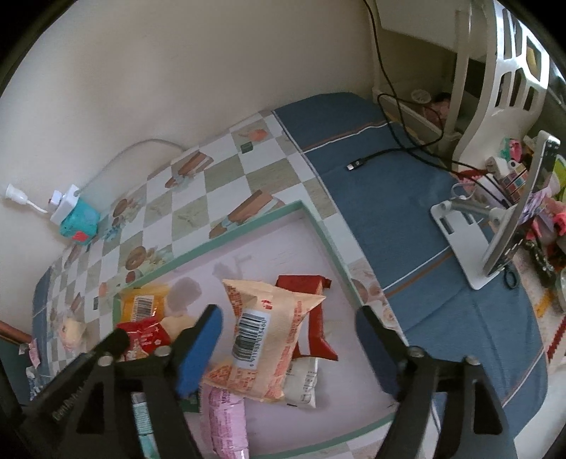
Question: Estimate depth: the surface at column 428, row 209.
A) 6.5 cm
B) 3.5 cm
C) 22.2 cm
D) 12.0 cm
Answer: C)

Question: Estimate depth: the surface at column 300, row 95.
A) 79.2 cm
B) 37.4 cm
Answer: B)

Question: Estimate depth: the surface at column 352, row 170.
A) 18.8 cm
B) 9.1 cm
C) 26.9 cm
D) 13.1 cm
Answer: C)

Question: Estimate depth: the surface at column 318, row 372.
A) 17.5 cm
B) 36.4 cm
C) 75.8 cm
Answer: A)

